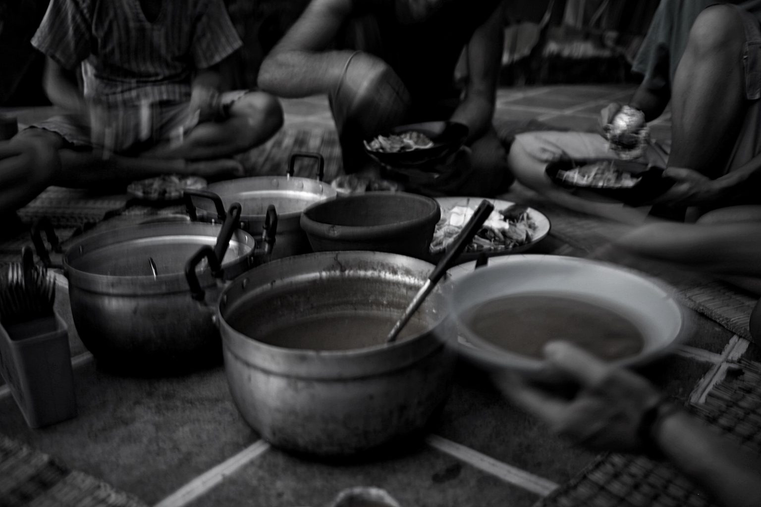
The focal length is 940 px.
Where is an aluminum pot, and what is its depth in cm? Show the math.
Location: (341, 373)
Endpoints: (222, 338), (453, 363)
Size in the image = √((453 - 222)² + (363 - 338)²) = 232 px
Real size ≈ 25.0 cm
Distance = focal length · real size / size in the image = 940 · 25.0 / 232 = 101.3 cm
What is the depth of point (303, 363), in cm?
95.9
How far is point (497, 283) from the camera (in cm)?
107.2
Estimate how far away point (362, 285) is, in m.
1.17
